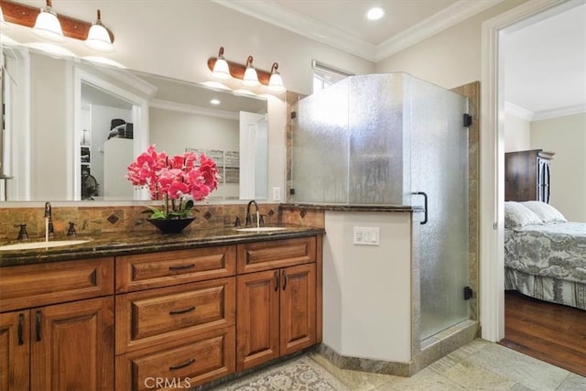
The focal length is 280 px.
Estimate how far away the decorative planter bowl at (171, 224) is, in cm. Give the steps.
Edges: (148, 220), (195, 219)
Physical size ≈ 30.1 cm
Size in the image = sqrt((195 - 148)^2 + (220 - 219)^2) = 47 px
Depth = focal length * physical size / size in the image = 280 * 30.1 / 47 = 179.3 cm
